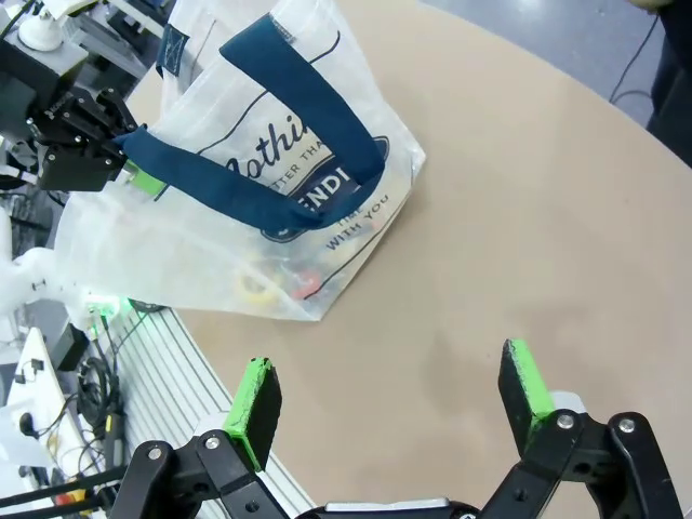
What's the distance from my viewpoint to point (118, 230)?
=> about 0.284 m
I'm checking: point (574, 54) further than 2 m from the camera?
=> no
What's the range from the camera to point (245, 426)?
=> about 0.097 m
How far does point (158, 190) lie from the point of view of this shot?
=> about 0.287 m
